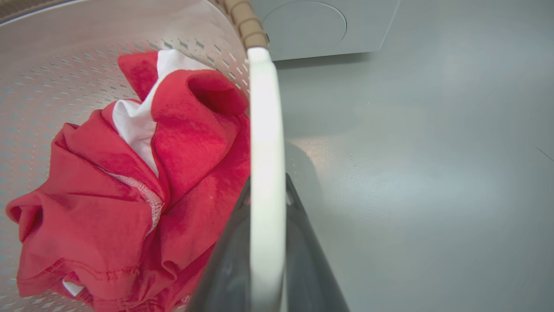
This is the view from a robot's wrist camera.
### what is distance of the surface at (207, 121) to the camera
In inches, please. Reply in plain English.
About 6.1 inches.

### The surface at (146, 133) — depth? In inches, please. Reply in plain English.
Roughly 6.6 inches.

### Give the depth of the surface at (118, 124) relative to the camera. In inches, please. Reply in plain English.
6.4 inches.

